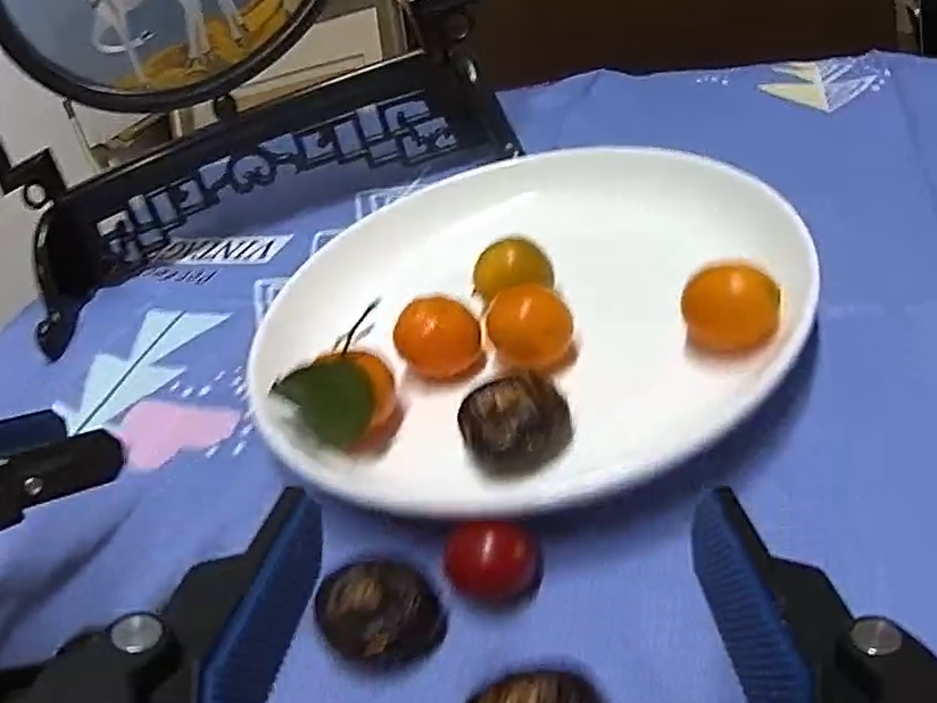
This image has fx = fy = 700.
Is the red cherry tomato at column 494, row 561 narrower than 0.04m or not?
yes
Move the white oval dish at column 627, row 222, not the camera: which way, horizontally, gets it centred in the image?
left
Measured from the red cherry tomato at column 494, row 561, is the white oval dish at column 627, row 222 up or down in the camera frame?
up
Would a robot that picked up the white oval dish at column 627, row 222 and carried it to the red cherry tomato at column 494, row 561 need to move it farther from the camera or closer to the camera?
closer
